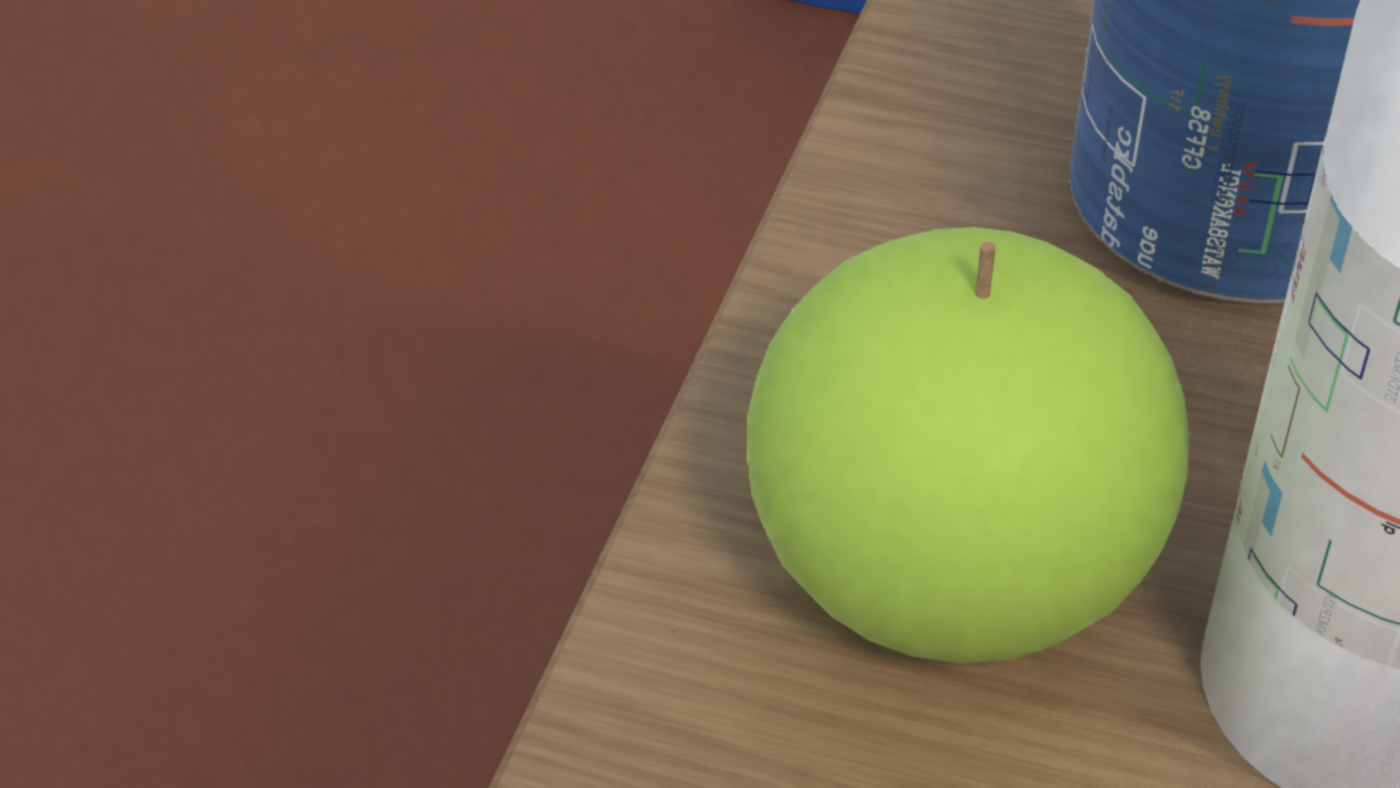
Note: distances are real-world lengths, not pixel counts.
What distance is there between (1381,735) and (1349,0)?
0.137 meters

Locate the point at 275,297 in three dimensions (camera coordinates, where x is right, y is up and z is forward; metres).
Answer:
(-0.305, 0.069, 1.639)

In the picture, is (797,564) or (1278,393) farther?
(797,564)

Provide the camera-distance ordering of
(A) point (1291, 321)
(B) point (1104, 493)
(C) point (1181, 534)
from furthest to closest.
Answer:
(C) point (1181, 534)
(B) point (1104, 493)
(A) point (1291, 321)

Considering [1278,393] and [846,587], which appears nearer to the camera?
[1278,393]

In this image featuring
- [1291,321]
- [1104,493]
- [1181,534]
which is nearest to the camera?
[1291,321]

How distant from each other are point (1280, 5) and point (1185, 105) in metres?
0.031

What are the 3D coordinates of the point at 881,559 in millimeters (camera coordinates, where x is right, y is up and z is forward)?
(29, -27, 370)

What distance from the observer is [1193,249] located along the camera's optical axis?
0.467m

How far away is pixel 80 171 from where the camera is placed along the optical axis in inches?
68.53

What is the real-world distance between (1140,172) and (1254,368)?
0.151ft

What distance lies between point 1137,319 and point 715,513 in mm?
94

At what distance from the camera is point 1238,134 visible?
0.444 metres

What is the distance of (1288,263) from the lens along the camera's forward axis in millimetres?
464

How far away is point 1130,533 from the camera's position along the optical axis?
373mm

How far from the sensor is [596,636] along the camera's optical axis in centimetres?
41.4

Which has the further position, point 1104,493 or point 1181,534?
point 1181,534

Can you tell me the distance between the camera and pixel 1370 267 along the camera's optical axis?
1.040 feet

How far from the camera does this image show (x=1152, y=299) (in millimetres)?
478

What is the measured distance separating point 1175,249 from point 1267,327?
26mm

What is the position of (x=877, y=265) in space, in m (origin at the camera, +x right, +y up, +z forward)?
(0.030, 0.022, 0.386)

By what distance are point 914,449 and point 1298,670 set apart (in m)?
0.073

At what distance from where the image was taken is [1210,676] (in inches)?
15.76
